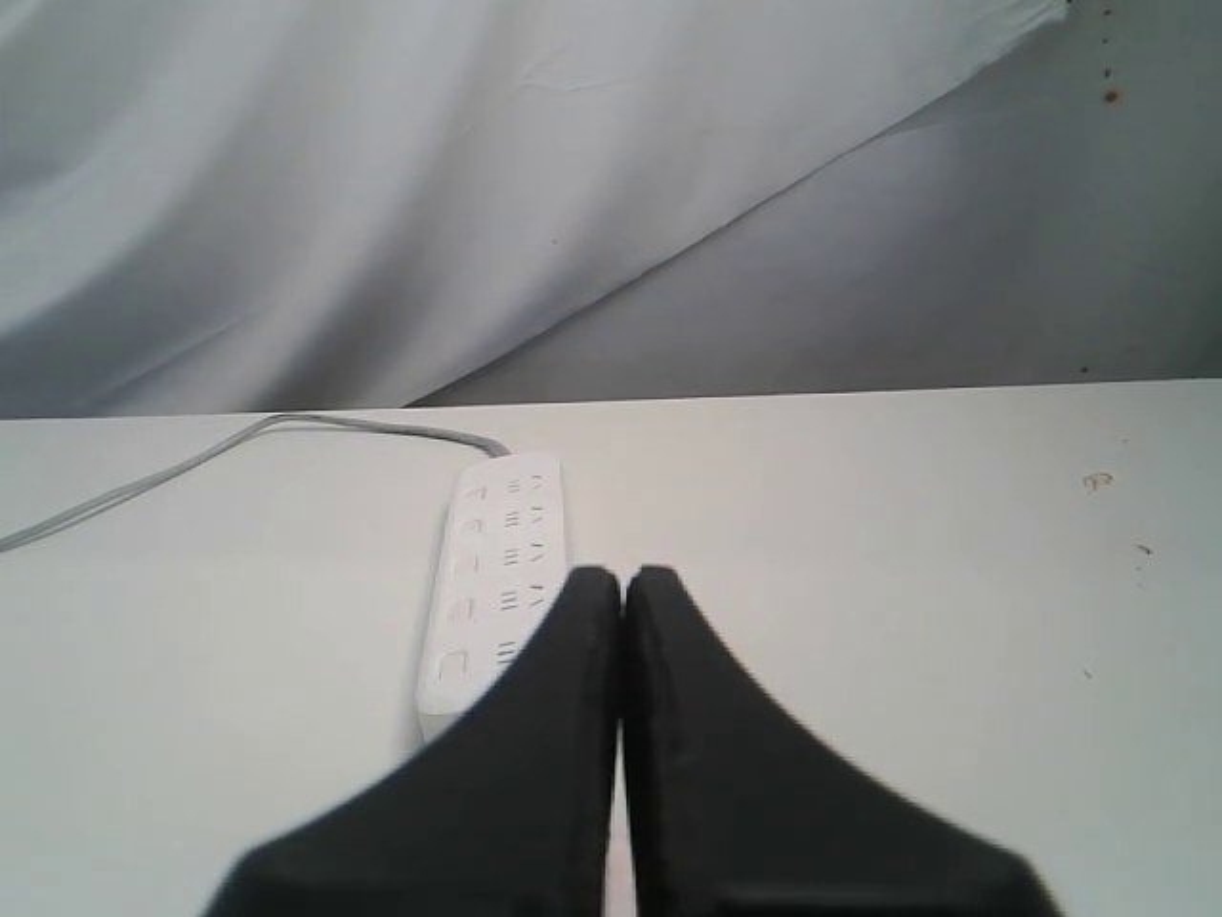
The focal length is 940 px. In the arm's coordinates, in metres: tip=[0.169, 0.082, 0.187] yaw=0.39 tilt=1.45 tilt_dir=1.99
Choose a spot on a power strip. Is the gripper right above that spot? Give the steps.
Power strip: at (493, 575)
Going straight down, the gripper lands: below the picture
Gap right in the picture ≈ -0.102 m
Gap up in the picture ≈ 0.321 m
Picture right, in the arm's axes = (cos(yaw), sin(yaw)) = (cos(0.39), sin(0.39)) = (0.925, 0.380)
Picture up, in the arm's axes = (-sin(yaw), cos(yaw)) = (-0.380, 0.925)
Move = gap right × picture right + gap up × picture up = -0.102 × (0.925, 0.380) + 0.321 × (-0.380, 0.925) = (-0.216, 0.258) m
Goal = tip + move = (0.169, 0.082) + (-0.216, 0.258) = (-0.047, 0.340) m
Length of the move = √((-0.216)² + 0.258²) = 0.336 m
Lined up (within 0.02 m)? 0.336 ≥ 0.02, so no
